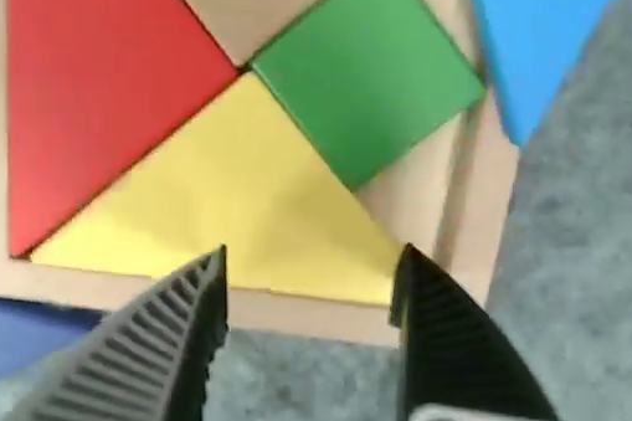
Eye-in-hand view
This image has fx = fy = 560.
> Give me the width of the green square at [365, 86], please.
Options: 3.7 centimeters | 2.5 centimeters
3.7 centimeters
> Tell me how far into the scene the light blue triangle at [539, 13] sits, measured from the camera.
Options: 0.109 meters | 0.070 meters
0.109 meters
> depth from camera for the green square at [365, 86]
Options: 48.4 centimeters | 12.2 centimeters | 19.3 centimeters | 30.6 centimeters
12.2 centimeters
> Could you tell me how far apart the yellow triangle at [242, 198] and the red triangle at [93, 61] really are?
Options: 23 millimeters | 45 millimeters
45 millimeters
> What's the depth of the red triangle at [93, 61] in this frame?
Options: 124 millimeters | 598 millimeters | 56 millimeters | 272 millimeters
124 millimeters
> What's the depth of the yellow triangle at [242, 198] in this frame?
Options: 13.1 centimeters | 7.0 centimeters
13.1 centimeters
